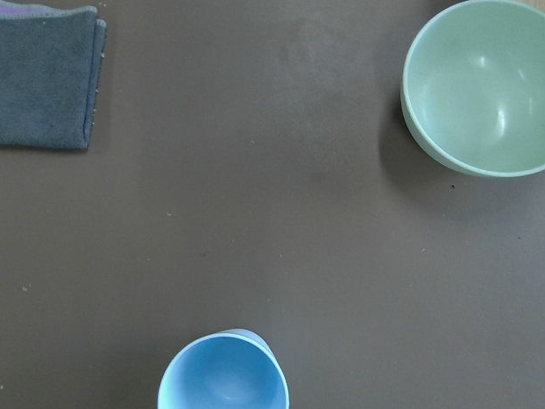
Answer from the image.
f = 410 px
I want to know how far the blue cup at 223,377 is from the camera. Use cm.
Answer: The camera is 31.7 cm from the blue cup at 223,377.
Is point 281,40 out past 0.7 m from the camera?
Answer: No.
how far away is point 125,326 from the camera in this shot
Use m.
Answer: Around 0.325 m.
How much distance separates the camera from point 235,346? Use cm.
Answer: Around 31.9 cm.
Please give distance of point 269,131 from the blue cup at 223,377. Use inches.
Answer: My estimate is 7.9 in.
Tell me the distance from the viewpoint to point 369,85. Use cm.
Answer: Approximately 35.0 cm.
